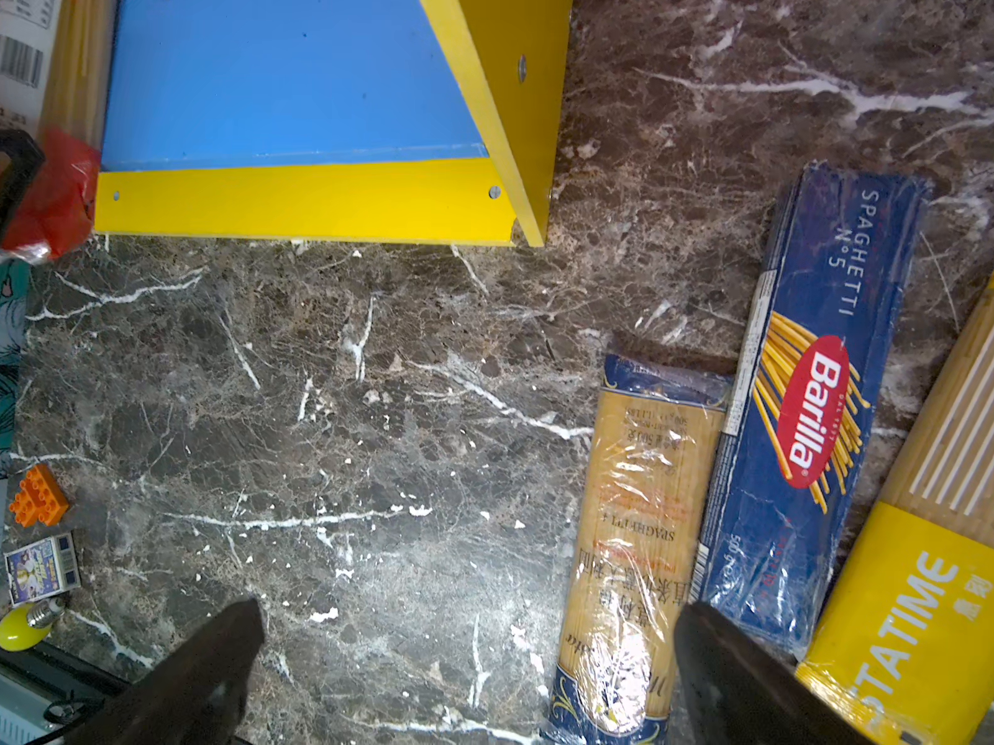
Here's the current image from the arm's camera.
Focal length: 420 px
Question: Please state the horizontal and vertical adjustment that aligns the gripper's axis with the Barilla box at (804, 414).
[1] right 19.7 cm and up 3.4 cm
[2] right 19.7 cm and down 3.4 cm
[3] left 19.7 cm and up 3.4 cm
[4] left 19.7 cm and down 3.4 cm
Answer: 2

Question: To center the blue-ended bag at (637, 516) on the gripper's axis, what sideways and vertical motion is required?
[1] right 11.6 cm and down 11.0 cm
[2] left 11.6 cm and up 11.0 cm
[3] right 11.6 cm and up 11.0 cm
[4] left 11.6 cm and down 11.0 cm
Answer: 1

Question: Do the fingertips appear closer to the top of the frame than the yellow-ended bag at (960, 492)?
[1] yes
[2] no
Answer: 2

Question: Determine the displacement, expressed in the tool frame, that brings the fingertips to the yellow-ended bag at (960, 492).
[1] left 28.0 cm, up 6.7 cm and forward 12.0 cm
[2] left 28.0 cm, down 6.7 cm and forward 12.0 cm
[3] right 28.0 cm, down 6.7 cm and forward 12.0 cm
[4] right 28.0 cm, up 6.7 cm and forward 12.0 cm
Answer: 3

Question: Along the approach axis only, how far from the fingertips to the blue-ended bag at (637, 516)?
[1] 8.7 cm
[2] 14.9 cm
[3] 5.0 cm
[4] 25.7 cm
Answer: 2

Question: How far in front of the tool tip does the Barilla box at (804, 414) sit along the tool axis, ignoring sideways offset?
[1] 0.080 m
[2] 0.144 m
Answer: 2

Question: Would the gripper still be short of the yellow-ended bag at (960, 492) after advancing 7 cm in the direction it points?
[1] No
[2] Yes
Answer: 2

